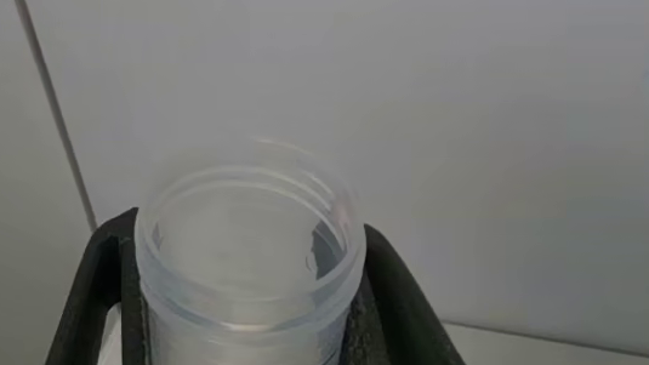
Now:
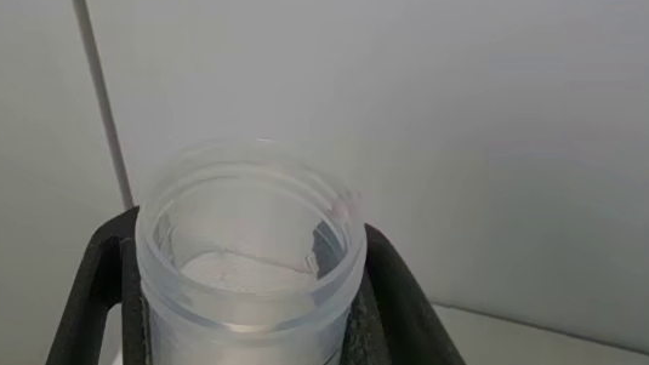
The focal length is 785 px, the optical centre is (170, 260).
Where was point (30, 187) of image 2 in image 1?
[34, 237]
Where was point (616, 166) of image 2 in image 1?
[447, 199]
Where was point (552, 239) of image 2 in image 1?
[417, 253]
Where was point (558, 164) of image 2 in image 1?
[409, 200]
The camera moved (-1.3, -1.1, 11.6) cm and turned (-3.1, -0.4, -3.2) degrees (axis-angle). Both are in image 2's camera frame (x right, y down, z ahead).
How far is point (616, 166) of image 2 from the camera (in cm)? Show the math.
In image 1: (447, 199)
Lens distortion: small
Without the rotation = (447, 199) rotated by (3.1, 0.4, 3.2) degrees = (459, 172)
Disparity in x = 459 - 616 = -157 px
Pixels from centre = 459 - 170 = 289 px
Depth = (focal length * move right - pixels from centre * move ahead) / disparity = (785 * (-1.3) - 289 * 11.6) / (-157) = (-1020.5 - 3352.4) / (-157) = -4372.9 / (-157) = 27.9 cm
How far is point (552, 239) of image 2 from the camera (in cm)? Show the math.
In image 1: (417, 253)
Lens distortion: small
Without the rotation = (417, 253) rotated by (3.1, 0.4, 3.2) degrees = (425, 224)
Disparity in x = 425 - 552 = -127 px
Pixels from centre = 425 - 170 = 255 px
Depth = (focal length * move right - pixels from centre * move ahead) / disparity = (785 * (-1.3) - 255 * 11.6) / (-127) = (-1020.5 - 2958) / (-127) = -3978.5 / (-127) = 31.3 cm
